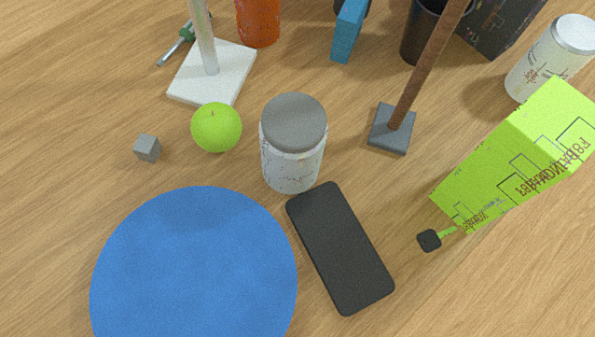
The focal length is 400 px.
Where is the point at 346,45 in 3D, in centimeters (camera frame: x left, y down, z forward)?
(-7.0, -17.7, 58.0)

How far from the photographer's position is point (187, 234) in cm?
49.9

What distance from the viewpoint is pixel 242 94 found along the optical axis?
589 millimetres

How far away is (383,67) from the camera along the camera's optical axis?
0.620 meters

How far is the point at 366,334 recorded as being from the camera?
46.7cm

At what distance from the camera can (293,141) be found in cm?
41.1

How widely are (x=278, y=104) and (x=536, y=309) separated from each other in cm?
111.5

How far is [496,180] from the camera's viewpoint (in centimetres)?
41.5

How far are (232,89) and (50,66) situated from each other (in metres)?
0.279

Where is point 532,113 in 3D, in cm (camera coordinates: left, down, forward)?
(-20.7, -4.9, 36.0)

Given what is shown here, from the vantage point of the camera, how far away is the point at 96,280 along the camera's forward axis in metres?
0.453

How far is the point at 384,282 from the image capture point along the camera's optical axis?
483mm

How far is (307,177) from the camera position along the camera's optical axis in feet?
1.592

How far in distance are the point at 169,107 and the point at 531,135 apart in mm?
448

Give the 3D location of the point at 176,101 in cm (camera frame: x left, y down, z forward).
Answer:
(17.5, -9.7, 57.9)
